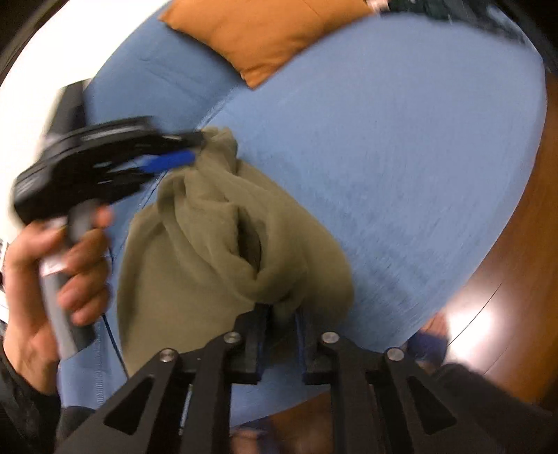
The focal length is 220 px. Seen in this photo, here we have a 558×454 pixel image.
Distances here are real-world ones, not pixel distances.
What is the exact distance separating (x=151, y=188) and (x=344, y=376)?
0.613 metres

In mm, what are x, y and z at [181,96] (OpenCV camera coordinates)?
(-257, -359, 423)

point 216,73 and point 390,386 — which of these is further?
point 216,73

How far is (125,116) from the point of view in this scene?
376 millimetres

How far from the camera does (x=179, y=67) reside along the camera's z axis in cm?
37.0

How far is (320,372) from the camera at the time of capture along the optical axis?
6.1 centimetres

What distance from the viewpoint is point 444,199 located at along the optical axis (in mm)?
135

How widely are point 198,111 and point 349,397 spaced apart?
0.612 meters

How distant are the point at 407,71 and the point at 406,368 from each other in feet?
1.031

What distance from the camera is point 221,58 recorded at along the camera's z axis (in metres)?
0.397

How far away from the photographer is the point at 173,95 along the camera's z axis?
412 mm

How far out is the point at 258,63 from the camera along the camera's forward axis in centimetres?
36.1

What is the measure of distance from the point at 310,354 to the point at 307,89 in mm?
365

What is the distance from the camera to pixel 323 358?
6.7 centimetres

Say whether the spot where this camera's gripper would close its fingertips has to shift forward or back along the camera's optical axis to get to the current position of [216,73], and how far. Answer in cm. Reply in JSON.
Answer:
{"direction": "forward", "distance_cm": 29.0}

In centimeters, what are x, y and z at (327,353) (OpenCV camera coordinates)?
(1.7, 4.3, 6.8)

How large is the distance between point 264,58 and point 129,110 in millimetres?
357

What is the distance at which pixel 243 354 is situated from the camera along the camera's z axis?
0.228 feet

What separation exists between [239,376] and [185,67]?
0.614m

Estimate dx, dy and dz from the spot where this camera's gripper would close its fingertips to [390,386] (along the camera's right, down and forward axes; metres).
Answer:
(0.034, 0.012, -0.080)

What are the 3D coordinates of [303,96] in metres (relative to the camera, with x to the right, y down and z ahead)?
(0.037, -0.224, 0.293)
